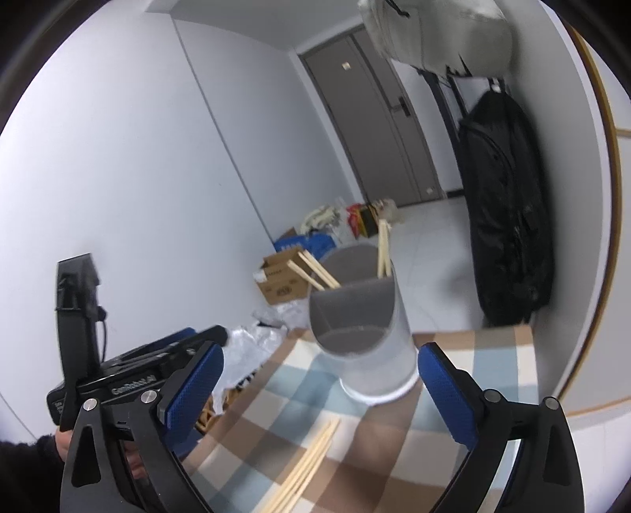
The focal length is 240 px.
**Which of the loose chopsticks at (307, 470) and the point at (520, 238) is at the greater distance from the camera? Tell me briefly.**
Looks like the point at (520, 238).

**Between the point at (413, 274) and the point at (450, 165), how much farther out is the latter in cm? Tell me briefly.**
Estimated 63 centimetres.

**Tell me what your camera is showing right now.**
A gripper with blue-padded jaws is over a checked tablecloth with a grey divided holder and some chopsticks, in a white room with a black bag hanging on the right and a door at the back.

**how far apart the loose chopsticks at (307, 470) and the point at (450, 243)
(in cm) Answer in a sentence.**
It's about 144 centimetres.

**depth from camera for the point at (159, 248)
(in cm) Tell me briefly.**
87 centimetres, roughly.

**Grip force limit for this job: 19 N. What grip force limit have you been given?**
19 N

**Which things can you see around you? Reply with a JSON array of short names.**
["chopsticks", "grey divided holder", "checked tablecloth", "black bag", "cardboard box", "door", "clear plastic bag", "white wall", "gripper jaws", "hand"]

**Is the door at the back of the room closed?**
Yes, the door is closed.

